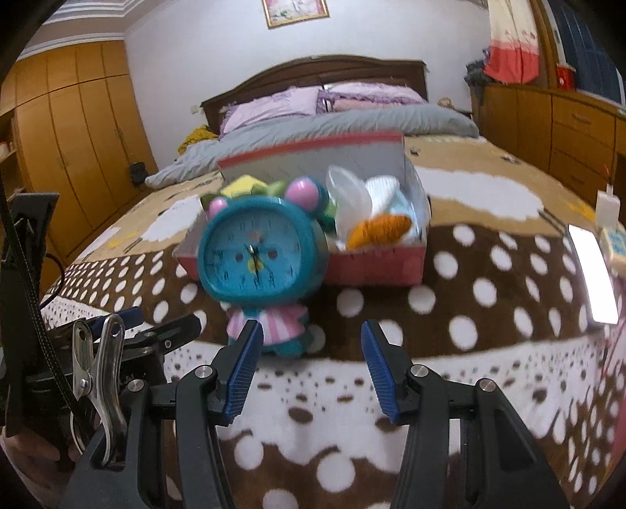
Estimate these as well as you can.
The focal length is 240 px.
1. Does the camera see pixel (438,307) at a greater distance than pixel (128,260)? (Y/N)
N
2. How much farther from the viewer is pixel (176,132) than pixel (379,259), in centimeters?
185.7 centimetres
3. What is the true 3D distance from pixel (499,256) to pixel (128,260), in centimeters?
61.5 centimetres
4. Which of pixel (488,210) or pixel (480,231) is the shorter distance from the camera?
pixel (480,231)
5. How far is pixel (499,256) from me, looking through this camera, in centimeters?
19.7 centimetres
